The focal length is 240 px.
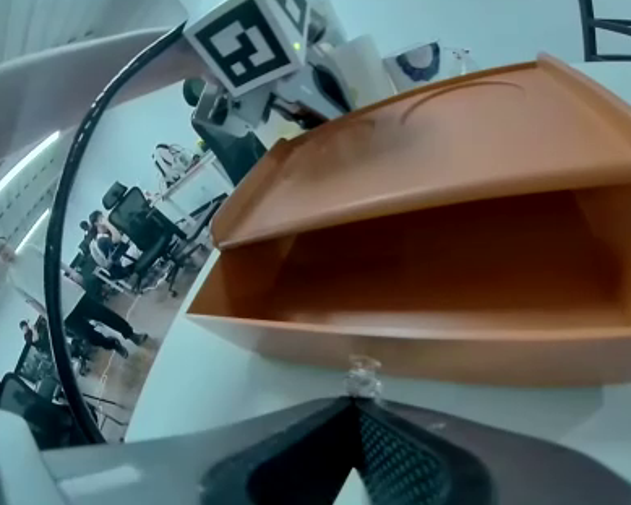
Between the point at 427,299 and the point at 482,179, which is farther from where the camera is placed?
the point at 427,299

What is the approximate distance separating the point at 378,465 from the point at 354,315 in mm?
95

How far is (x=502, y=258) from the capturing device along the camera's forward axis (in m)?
0.119

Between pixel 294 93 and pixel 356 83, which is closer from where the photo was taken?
pixel 294 93

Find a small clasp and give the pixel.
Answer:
[364, 372]

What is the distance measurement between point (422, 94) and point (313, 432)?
20.6 cm

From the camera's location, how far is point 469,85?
0.129 m

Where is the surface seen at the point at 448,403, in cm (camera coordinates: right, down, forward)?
(6.8, 8.0, 10.2)

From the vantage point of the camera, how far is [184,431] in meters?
0.186

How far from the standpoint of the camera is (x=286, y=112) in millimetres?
209

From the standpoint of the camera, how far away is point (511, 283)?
10.8 centimetres

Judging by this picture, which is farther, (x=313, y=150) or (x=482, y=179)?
(x=313, y=150)

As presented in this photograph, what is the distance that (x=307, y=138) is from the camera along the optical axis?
21.0cm

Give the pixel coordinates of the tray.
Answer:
(492, 336)

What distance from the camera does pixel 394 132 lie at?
0.441 feet

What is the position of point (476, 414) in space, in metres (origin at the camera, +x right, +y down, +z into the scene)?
(0.074, 0.077, 0.085)

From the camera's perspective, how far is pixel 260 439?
63mm

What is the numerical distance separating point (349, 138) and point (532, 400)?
0.189 m
